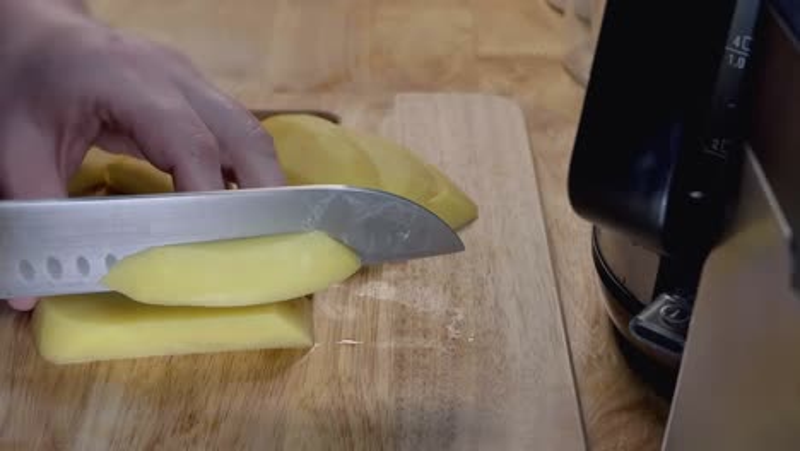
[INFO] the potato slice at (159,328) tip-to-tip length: 10.0 centimeters
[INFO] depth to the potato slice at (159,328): 54.3 centimeters
